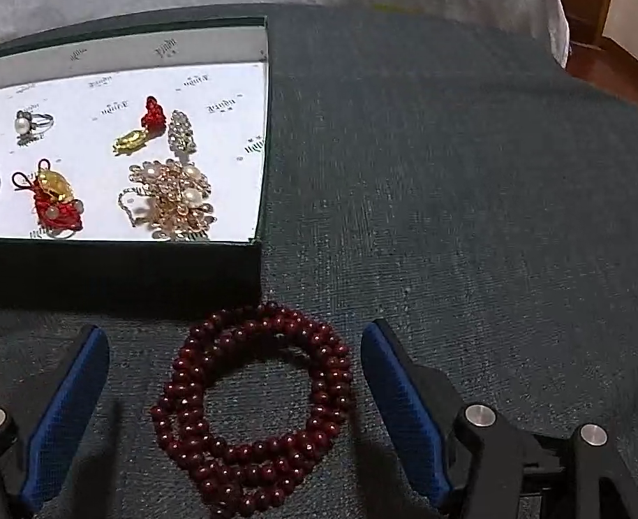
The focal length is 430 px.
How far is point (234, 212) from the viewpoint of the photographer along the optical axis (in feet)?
0.611

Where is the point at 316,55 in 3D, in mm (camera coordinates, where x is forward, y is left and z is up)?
(309, -3, 158)

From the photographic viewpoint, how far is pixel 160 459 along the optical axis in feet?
0.388

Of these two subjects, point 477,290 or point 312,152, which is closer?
point 477,290

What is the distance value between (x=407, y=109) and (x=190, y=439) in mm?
221

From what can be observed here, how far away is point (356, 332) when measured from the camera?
0.154 meters

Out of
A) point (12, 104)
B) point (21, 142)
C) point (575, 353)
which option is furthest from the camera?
point (12, 104)

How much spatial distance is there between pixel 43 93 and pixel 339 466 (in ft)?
1.028

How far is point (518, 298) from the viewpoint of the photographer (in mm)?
167

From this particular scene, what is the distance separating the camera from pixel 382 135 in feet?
0.764

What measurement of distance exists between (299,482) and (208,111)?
20.6 centimetres

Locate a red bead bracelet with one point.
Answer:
(254, 417)

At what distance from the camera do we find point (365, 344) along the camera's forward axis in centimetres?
11.9

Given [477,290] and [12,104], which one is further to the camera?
[12,104]

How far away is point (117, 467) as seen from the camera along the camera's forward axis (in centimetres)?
11.4

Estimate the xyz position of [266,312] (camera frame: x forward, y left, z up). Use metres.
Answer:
(0.151, 0.018, -0.019)

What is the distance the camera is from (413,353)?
150 mm

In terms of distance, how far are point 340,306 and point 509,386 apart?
72mm
